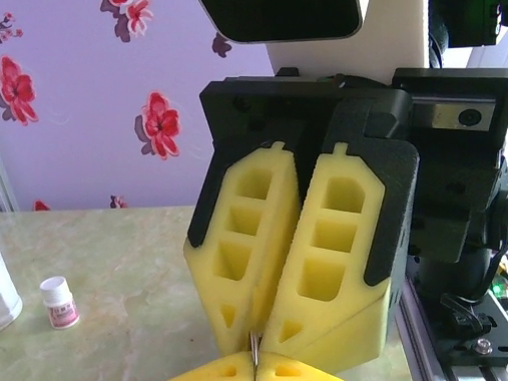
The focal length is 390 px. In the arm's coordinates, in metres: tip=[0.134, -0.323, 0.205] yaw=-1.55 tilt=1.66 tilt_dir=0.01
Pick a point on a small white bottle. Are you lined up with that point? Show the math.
Small white bottle: at (60, 304)
Going straight down, the gripper lands at: (255, 347)
Gap right in the picture ≈ -0.223 m
Gap up in the picture ≈ 0.260 m
Picture right, in the arm's axes = (cos(yaw), sin(yaw)) = (cos(-1.55), sin(-1.55)) = (0.021, -1.000)
Picture up, in the arm's axes = (-sin(yaw), cos(yaw)) = (1.000, 0.021)
Move = gap right × picture right + gap up × picture up = -0.223 × (0.021, -1.000) + 0.260 × (1.000, 0.021) = (0.255, 0.228) m
New position = tip + move = (0.134, -0.323) + (0.255, 0.228) = (0.389, -0.095) m
Distance to move = √(0.255² + 0.228²) = 0.342 m
Lined up (within 0.02 m)? 0.342 ≥ 0.02, so no
